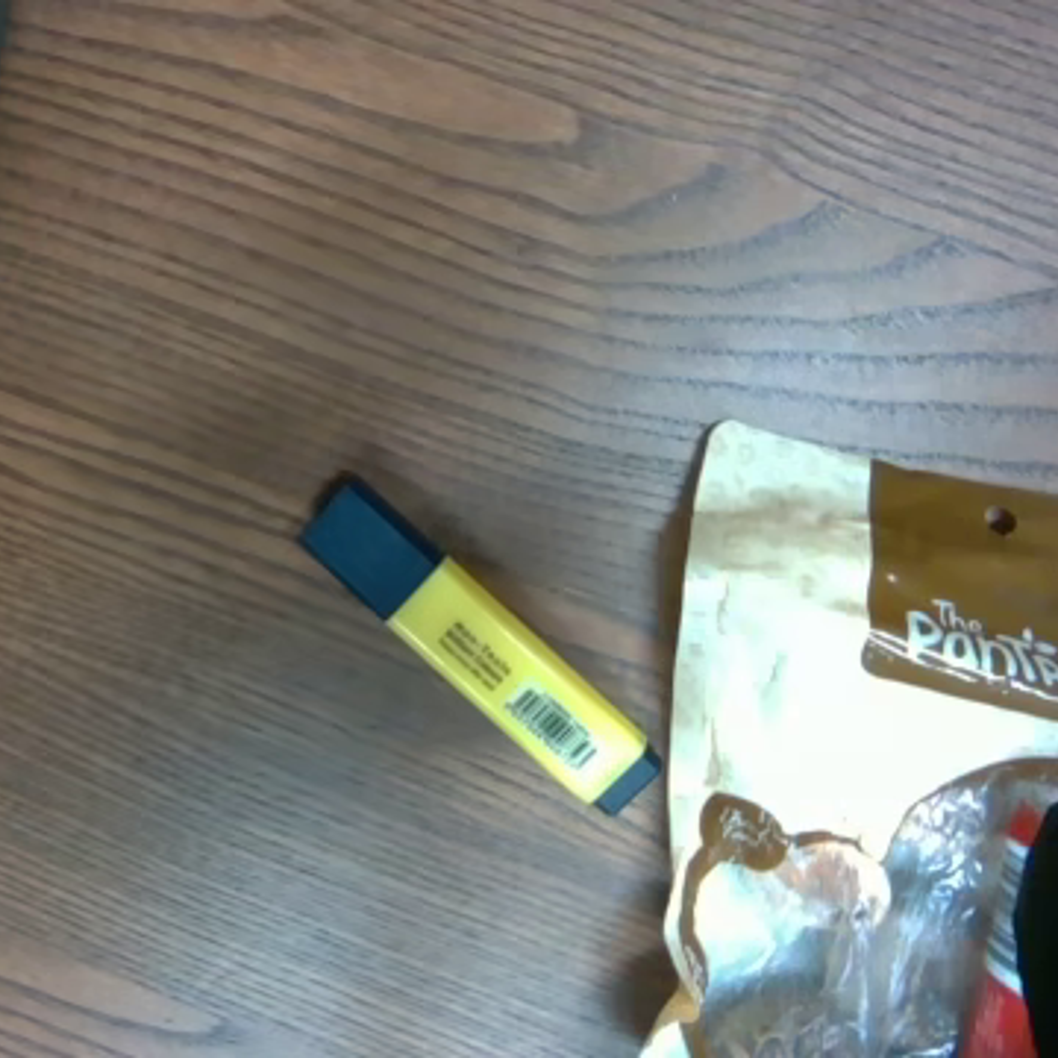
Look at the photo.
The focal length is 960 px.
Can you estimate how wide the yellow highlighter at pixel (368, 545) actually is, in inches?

0.9 in

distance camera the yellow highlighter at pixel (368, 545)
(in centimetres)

25.2 cm

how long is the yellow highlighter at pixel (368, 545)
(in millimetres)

113 mm

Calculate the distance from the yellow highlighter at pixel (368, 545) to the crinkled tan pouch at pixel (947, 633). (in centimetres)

14.4 cm

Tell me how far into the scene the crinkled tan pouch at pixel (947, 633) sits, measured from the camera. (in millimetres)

227 mm

